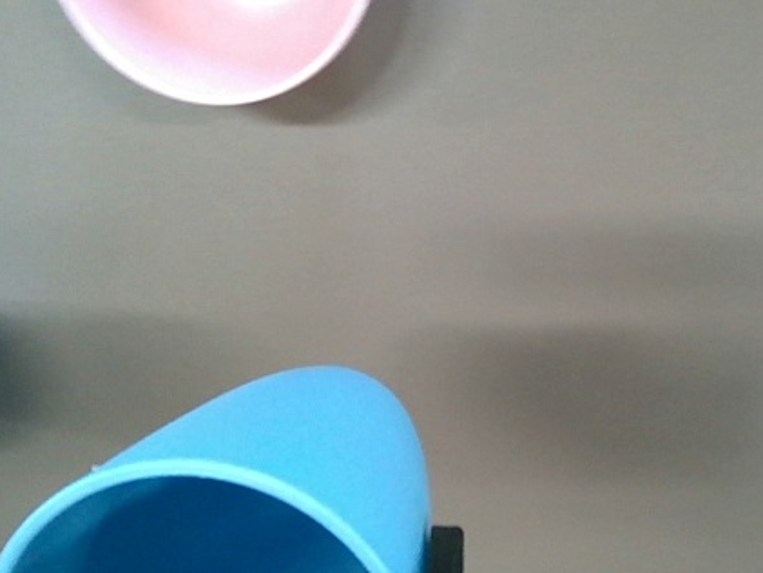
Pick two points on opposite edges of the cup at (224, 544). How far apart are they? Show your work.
Real span ~ 7.2 cm
Endpoints: (19, 528), (424, 561)
Apparent span = sqrt((424 - 19)**2 + (561 - 528)**2) = 406 px
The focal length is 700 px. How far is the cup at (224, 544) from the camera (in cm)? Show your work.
Depth = focal length * real span / apparent span = 700 * 7.2 / 406 = 12.4 cm
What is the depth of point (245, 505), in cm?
21.1
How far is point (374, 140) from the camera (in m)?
0.347
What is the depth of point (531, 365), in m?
0.375
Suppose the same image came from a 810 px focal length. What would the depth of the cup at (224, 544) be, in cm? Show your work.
Depth = focal length * real span / apparent span = 810 * 7.2 / 406 = 14.4 cm
